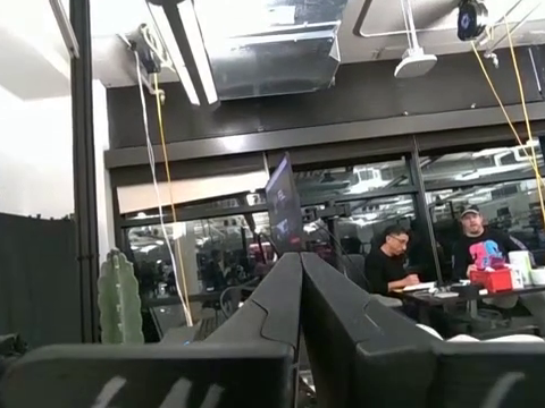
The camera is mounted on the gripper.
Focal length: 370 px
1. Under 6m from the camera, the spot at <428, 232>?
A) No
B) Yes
B
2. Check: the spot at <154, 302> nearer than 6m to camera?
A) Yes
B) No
A
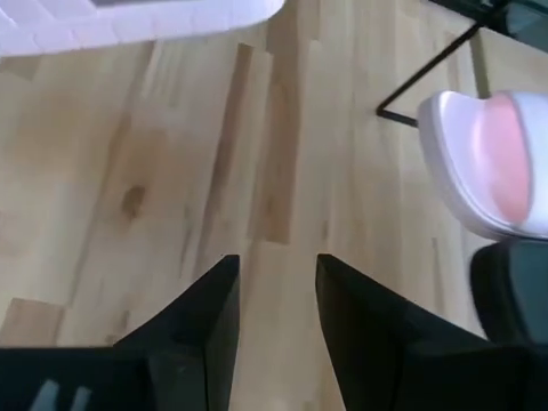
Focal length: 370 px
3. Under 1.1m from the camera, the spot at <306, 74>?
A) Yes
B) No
A
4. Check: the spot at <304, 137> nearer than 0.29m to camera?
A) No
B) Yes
A
